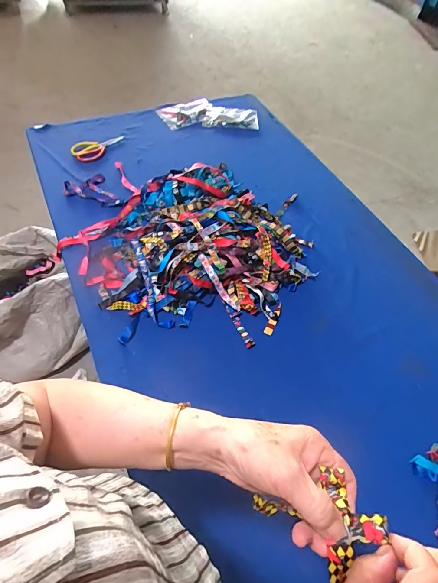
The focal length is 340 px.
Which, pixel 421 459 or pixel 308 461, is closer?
pixel 308 461

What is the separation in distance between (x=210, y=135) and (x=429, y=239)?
1.724 meters

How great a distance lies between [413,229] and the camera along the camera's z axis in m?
2.371

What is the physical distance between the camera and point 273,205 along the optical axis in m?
1.184

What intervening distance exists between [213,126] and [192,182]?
0.623 m

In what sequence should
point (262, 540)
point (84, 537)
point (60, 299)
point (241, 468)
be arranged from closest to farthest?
point (84, 537) → point (241, 468) → point (262, 540) → point (60, 299)

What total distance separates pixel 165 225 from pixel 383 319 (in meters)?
0.658

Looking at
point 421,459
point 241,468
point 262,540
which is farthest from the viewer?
point 421,459

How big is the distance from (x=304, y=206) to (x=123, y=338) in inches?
30.81

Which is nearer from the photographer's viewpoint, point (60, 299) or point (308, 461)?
point (308, 461)

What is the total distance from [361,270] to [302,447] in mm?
866

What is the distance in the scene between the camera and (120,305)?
0.887m

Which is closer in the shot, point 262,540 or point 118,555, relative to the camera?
point 118,555

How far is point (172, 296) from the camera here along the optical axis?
35.27 inches

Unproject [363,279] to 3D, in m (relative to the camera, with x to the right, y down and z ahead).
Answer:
(0.439, -0.038, 1.031)

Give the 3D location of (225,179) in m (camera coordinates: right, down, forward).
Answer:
(0.021, -0.371, 1.116)

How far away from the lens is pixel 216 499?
68.1 cm

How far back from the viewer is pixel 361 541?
26.9cm

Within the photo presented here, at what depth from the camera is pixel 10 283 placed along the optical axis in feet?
5.652

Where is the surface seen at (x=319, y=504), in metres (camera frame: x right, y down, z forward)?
(0.078, 0.165, 0.262)

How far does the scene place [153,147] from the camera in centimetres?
132.6

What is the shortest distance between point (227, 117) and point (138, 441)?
149.2 cm

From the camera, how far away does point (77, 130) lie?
1324mm
